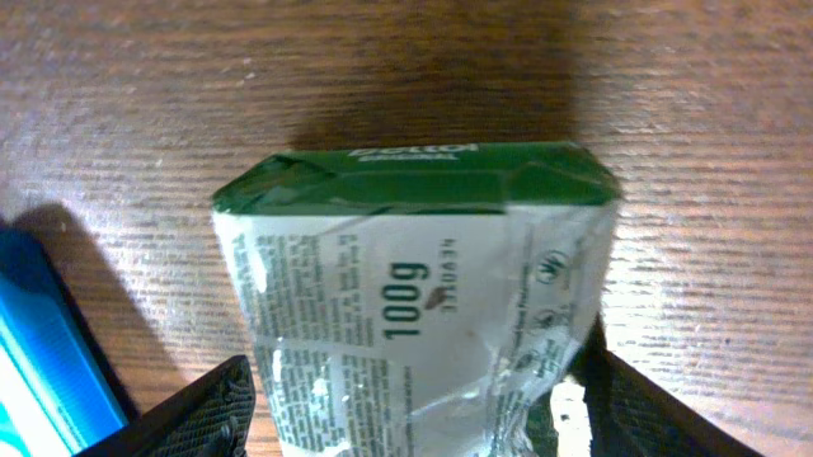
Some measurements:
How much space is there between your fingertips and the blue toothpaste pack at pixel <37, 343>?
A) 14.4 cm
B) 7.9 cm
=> B
